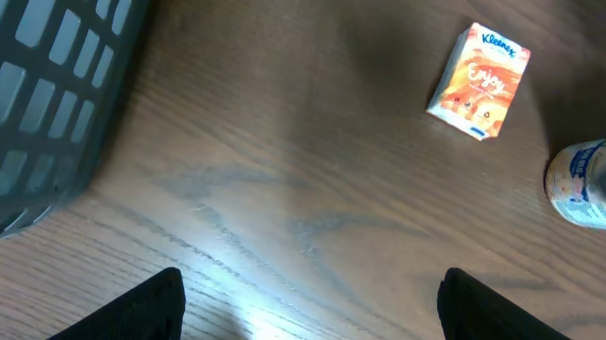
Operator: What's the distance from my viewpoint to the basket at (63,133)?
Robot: Around 193 mm
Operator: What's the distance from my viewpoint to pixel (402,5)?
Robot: Around 280 mm
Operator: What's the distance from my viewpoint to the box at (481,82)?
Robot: Around 246 mm
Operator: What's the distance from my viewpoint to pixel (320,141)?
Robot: Around 269 mm
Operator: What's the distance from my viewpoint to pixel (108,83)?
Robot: Around 229 mm
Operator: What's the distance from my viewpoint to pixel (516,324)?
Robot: Around 63 mm
